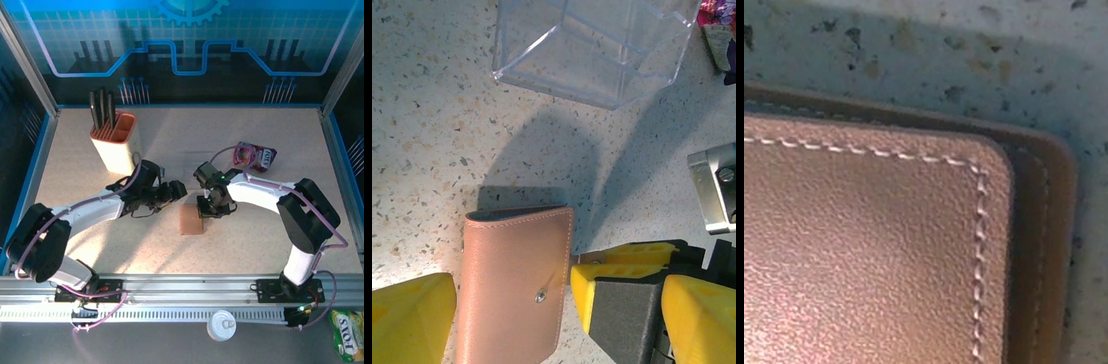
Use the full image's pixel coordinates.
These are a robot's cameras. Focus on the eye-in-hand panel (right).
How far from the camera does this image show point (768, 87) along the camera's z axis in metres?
0.103

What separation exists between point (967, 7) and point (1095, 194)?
0.101 feet

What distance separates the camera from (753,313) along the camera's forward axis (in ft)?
0.320

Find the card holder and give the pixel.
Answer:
(765, 284)

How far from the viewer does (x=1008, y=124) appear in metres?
0.092

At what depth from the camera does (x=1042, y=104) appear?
0.292 ft

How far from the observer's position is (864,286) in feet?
0.292

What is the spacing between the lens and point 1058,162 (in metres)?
0.082

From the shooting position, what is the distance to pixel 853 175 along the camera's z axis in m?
0.084

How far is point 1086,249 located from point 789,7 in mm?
55

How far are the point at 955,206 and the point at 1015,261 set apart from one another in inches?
0.44

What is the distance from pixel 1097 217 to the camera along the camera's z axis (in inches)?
3.57

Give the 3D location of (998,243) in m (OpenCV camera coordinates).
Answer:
(0.009, 0.007, 0.080)

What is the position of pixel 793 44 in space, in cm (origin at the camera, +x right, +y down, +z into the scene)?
(-1.9, -2.0, 10.3)
